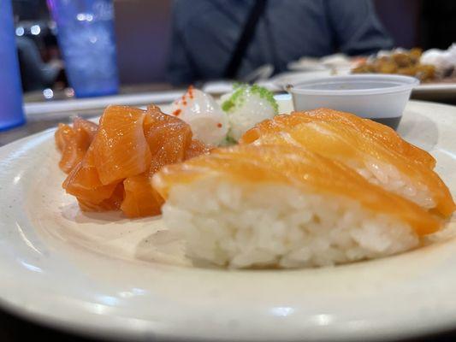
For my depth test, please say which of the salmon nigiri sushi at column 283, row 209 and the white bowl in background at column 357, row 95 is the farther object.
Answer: The white bowl in background
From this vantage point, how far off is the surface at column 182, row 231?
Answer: Around 19.9 cm
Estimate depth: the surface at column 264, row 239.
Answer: Around 19.5 cm
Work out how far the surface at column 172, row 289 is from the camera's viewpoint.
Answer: Around 17.8 cm
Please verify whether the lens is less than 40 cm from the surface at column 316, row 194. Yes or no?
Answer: Yes
